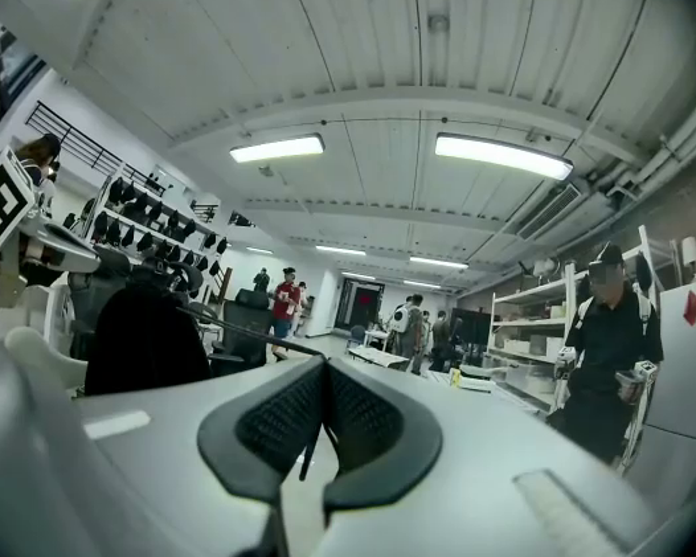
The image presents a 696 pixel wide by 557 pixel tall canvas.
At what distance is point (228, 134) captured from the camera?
185.7cm

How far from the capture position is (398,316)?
3.445m

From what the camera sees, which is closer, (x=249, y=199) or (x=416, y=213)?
(x=416, y=213)

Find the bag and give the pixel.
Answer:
(146, 338)

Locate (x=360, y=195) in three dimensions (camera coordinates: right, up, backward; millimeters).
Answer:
(206, 1264, -2881)

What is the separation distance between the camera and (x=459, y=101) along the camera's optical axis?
1.016 metres

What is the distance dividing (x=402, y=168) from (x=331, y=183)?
1.080 metres

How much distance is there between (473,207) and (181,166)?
15.188ft

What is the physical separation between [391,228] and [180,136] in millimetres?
3808

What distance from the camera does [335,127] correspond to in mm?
1698

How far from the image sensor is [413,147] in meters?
1.775

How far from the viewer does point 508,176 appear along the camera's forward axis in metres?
1.732

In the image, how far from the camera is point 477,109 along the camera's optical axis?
1.025 meters

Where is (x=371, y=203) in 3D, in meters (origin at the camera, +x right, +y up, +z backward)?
(0.384, 1.200, -3.053)

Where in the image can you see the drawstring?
(304, 457)

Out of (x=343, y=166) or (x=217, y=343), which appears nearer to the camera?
(x=217, y=343)

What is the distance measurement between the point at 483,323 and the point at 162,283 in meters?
4.895

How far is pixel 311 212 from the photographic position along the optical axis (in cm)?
334.0

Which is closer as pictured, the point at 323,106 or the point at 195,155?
the point at 323,106
